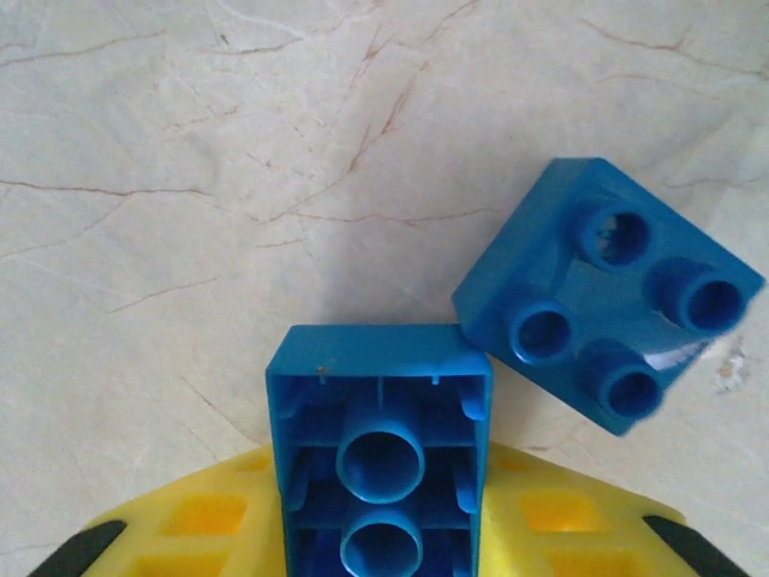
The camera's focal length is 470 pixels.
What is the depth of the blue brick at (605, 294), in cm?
6.8
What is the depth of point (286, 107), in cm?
8.1
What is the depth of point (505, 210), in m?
0.084
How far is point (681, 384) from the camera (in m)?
0.091
